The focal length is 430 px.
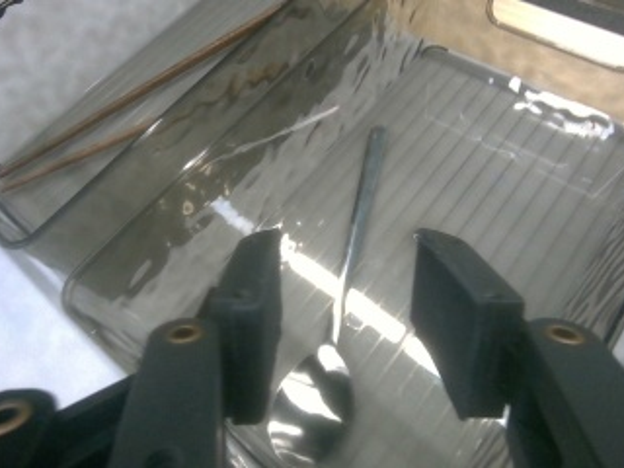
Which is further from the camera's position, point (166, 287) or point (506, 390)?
point (166, 287)

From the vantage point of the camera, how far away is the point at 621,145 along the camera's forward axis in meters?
0.24

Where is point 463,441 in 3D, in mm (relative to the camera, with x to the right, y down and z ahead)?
(65, 89, 181)

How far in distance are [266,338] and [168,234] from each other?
0.12 m

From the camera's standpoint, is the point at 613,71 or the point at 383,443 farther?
the point at 613,71

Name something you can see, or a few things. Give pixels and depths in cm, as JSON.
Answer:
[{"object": "shiny metal spoon", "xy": [340, 314], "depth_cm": 21.1}]

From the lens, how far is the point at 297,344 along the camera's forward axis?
208 mm

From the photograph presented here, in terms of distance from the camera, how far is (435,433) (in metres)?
0.18

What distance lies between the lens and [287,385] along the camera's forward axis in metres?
0.19

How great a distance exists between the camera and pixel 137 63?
0.32 metres

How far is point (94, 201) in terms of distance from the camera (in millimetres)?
175

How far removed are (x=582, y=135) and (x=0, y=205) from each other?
348mm

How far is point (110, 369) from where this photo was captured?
0.21 meters

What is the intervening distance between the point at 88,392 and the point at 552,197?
26.1 centimetres

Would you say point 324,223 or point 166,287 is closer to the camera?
point 166,287

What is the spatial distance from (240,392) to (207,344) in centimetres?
1.4

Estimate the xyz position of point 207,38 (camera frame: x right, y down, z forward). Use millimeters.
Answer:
(-79, -148, 318)

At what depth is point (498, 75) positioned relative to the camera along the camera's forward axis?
0.878ft
